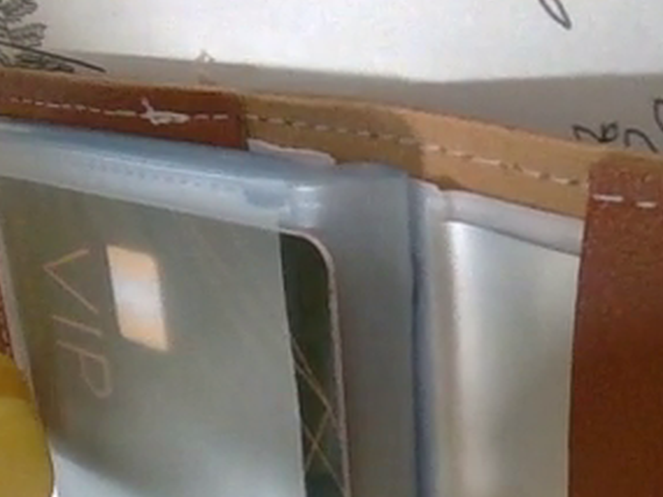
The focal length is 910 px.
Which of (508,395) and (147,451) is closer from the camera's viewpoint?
(508,395)

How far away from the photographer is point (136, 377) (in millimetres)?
106

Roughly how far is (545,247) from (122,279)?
0.048 meters

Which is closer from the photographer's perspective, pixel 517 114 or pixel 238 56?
pixel 517 114

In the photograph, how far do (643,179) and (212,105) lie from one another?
1.93 inches

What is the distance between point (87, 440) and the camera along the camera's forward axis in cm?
11.8

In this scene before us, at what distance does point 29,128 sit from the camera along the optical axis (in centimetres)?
11.3

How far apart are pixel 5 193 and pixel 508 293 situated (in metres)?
0.065

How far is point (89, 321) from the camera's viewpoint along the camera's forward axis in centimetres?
10.9

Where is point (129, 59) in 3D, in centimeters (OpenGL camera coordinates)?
(-2.4, 2.2, -11.2)

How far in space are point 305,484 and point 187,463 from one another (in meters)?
0.019

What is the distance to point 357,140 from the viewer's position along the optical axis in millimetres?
89

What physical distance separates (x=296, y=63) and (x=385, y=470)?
0.139 feet

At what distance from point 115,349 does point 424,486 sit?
0.039 meters

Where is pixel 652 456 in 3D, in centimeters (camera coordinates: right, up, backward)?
(2.6, -1.7, -7.2)

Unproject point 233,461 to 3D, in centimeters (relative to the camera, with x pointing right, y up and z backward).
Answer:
(-1.1, -2.3, -9.8)

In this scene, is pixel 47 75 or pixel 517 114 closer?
pixel 517 114

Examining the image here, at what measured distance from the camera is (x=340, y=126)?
3.55 inches

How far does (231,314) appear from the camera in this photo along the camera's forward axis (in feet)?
0.299

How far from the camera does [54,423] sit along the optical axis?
123mm

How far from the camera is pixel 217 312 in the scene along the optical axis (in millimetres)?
92
